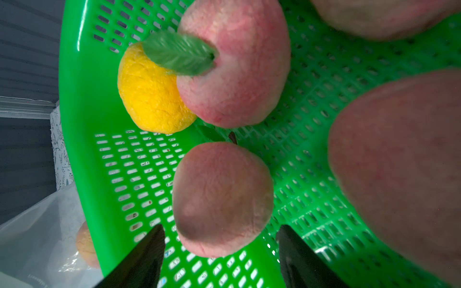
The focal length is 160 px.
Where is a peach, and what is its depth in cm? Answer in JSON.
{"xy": [223, 186], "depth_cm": 8.5}
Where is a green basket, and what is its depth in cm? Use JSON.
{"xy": [124, 160], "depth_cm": 13.1}
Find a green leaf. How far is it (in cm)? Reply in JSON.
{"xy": [181, 53], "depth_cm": 8.3}
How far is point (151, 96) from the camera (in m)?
0.111
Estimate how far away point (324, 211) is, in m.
0.114
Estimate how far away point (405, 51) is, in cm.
8.6
